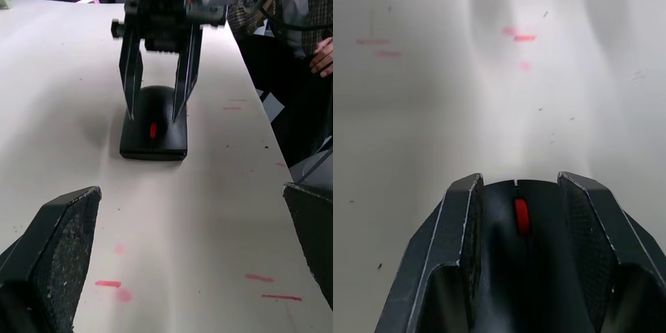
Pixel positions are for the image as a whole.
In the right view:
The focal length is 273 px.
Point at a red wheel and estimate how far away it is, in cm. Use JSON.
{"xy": [522, 215], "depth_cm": 11.2}
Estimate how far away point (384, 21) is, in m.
0.18
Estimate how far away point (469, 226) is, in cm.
6.8
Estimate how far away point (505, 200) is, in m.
0.12
